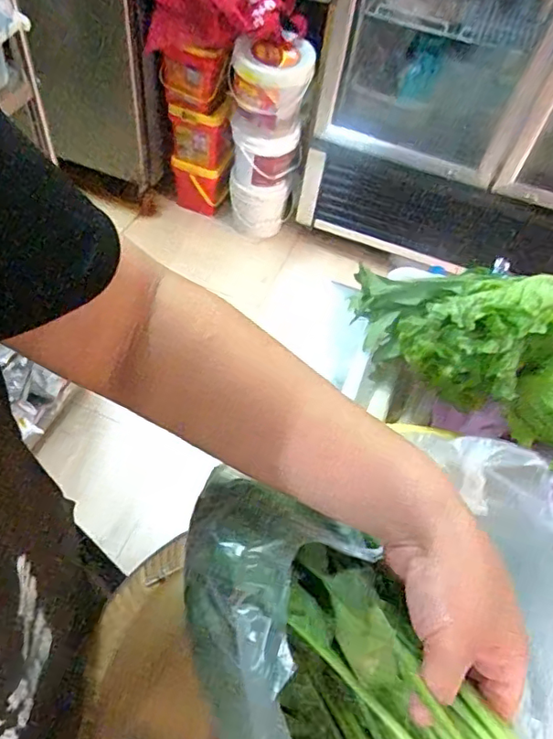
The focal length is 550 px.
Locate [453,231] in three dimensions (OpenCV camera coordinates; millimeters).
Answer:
(555, -431, 1802)

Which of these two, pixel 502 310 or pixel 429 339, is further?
pixel 429 339

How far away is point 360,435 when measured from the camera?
314mm

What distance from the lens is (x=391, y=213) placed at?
1.885 metres

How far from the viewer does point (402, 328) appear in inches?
26.66

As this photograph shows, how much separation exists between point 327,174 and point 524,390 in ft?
4.756

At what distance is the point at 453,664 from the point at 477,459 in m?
0.117

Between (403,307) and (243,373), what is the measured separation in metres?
0.428

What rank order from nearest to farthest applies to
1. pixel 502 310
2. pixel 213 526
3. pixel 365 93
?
pixel 213 526 → pixel 502 310 → pixel 365 93

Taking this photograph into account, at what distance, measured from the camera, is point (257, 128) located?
1.681 m

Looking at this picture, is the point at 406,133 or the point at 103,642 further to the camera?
the point at 406,133

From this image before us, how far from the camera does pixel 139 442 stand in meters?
1.609

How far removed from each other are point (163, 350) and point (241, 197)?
172.8 centimetres

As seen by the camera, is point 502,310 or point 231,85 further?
point 231,85

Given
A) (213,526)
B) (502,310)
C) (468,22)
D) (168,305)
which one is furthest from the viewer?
(468,22)

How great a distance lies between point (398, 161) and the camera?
179.2 cm

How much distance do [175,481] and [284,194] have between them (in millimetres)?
1039

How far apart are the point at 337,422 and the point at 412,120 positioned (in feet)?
5.465

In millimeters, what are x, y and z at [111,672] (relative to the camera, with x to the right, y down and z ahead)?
(-146, 268, 467)

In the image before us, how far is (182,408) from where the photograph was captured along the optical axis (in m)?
0.340

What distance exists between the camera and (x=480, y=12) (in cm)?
150.3

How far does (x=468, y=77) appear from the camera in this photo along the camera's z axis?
1.621 meters

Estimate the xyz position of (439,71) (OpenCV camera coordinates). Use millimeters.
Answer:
(454, -836, 1627)
